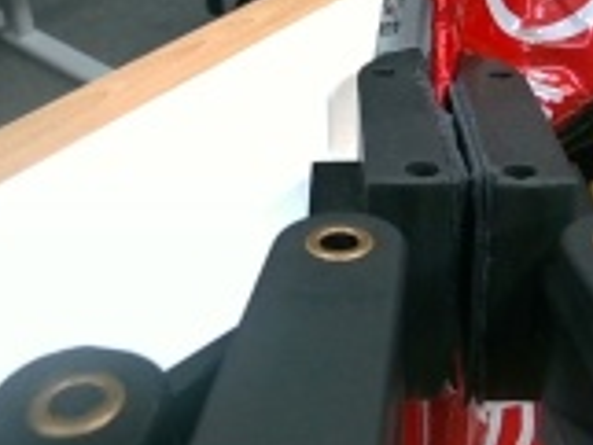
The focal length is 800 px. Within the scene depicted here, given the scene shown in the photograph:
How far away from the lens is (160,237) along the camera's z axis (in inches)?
16.66

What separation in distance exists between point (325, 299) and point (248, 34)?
22.45 inches

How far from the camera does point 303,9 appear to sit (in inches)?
25.56

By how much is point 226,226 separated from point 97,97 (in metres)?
0.180

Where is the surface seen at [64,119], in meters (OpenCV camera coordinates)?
(-0.148, -0.068, 0.531)

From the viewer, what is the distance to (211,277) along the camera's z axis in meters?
0.400

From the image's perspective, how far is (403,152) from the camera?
0.087 m

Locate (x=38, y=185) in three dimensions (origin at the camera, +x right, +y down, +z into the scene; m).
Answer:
(-0.141, -0.021, 0.459)

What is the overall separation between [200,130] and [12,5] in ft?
4.851

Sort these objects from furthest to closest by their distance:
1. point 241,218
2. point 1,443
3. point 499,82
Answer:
1. point 241,218
2. point 499,82
3. point 1,443

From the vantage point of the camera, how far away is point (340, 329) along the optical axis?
0.213ft

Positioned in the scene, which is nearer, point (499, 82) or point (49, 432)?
point (49, 432)

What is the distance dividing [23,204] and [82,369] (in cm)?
40.4

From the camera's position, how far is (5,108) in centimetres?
170.8

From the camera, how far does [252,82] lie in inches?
21.16

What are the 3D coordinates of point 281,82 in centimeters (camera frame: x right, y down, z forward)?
(-0.9, -9.5, 53.6)

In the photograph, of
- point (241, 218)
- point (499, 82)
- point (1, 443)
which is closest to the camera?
point (1, 443)

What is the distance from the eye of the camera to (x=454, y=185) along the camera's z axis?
0.267ft

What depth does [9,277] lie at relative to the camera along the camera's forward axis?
1.325 ft

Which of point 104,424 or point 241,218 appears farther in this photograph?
point 241,218

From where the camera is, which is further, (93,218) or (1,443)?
(93,218)

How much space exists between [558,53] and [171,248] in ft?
1.038

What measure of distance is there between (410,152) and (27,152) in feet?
1.476
